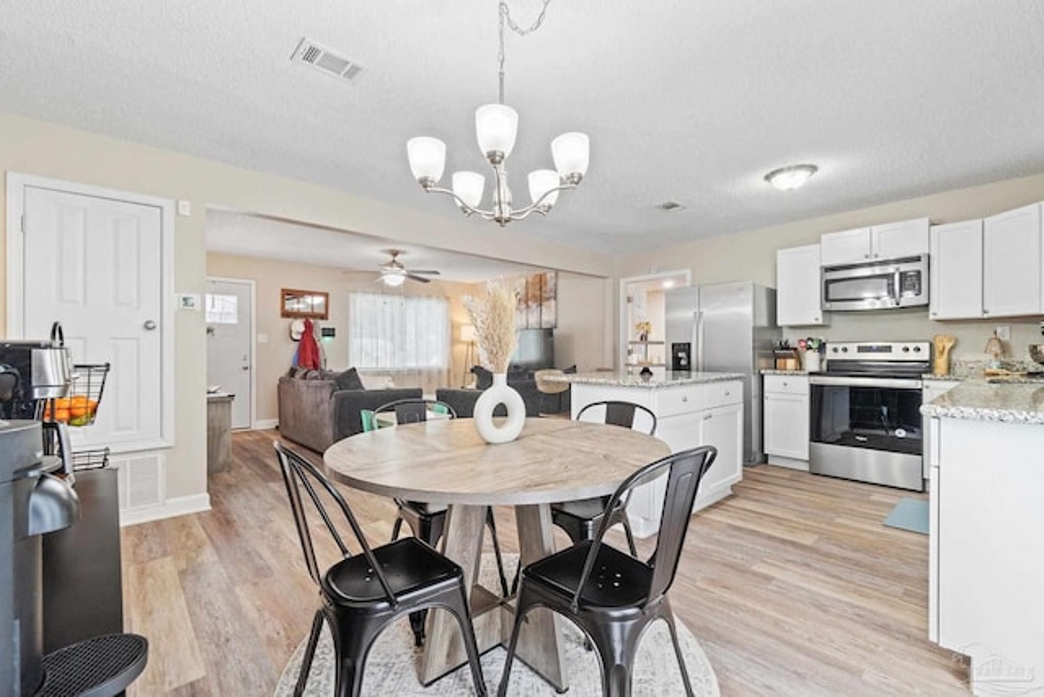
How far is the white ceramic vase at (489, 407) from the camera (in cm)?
176.0
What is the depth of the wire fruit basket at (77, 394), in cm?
133.5
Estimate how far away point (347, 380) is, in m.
5.00
